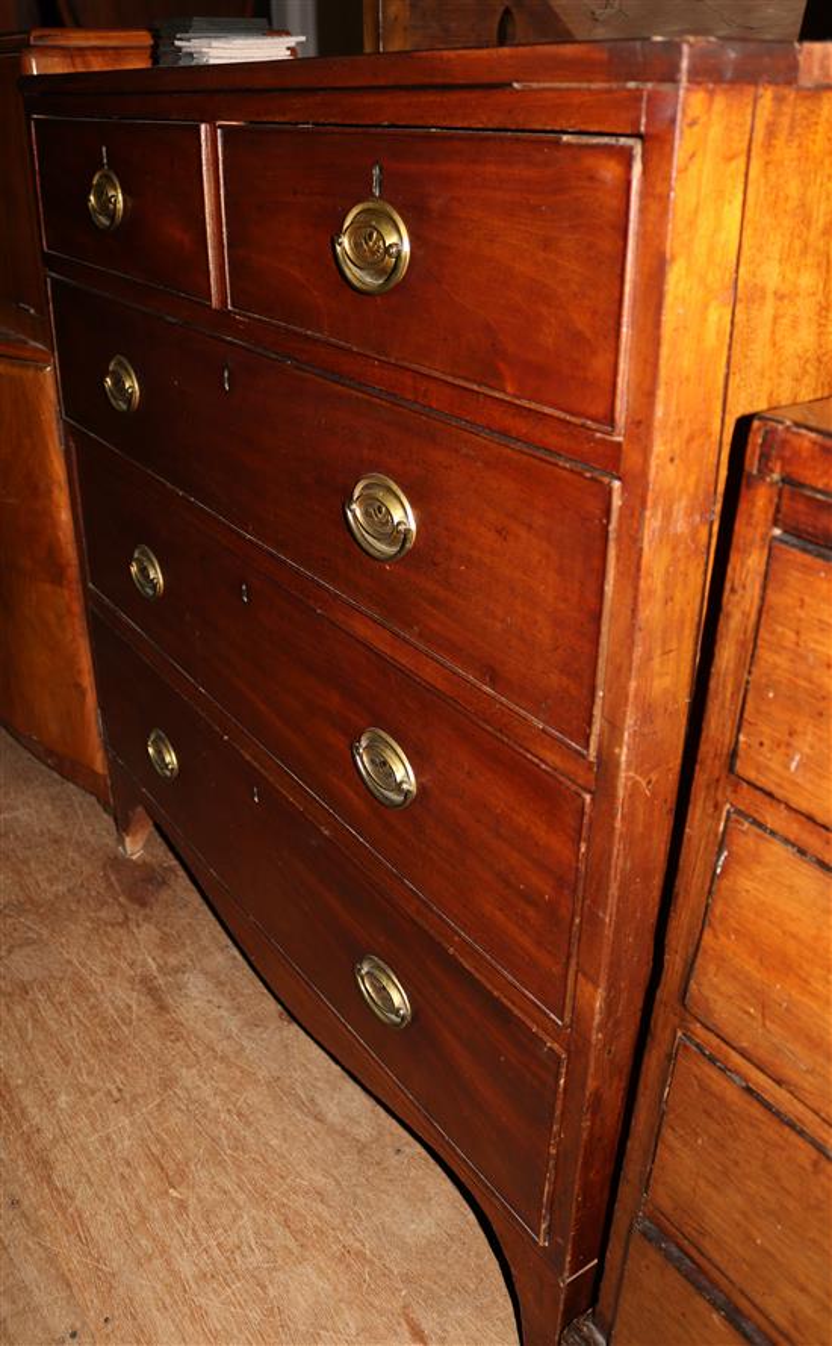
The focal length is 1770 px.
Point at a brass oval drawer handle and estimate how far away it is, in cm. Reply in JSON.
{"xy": [372, 247], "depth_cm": 112.0}
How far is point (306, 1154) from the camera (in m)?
1.564
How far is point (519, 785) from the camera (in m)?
1.156
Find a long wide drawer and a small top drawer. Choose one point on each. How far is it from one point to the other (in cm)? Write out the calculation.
Long wide drawer: at (347, 936), depth ≈ 142.8 cm
Small top drawer: at (453, 245), depth ≈ 106.4 cm
Gap across the image ≈ 47.7 cm
Depth gap = 142.8 - 106.4 = 36.4 cm
Distance = √(gap across the image² + depth gap²) = √(47.7² + 36.4²) = 60.0 cm
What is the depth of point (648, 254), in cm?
96.5
